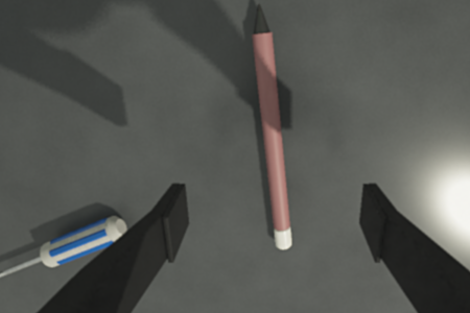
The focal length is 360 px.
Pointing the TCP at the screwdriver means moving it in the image down.
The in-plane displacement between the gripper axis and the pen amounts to 1 millimeter left and 22 millimeters up.
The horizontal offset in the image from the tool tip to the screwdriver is 114 millimeters left.
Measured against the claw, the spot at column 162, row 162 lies left.
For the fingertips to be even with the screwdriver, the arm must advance 35 millimeters.
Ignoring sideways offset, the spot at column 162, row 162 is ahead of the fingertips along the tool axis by 51 millimeters.
